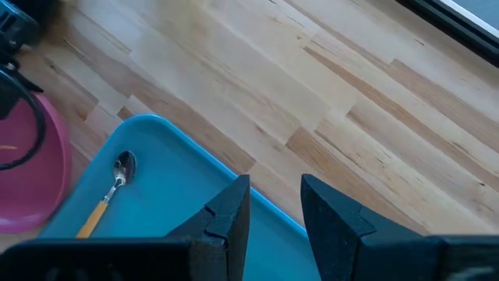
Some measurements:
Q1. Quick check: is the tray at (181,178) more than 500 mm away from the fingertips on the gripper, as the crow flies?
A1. No

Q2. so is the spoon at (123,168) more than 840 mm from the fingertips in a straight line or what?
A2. No

